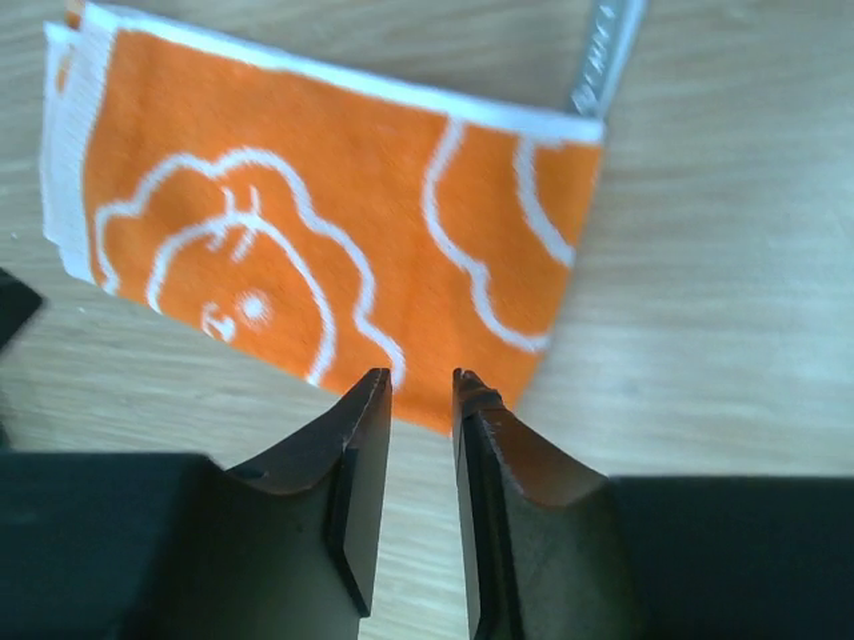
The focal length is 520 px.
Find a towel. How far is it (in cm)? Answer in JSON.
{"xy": [339, 220], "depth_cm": 20.5}
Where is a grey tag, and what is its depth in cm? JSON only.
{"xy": [603, 66], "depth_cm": 16.6}
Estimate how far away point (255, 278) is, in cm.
22.7
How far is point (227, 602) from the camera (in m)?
0.041
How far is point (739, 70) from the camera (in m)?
0.153
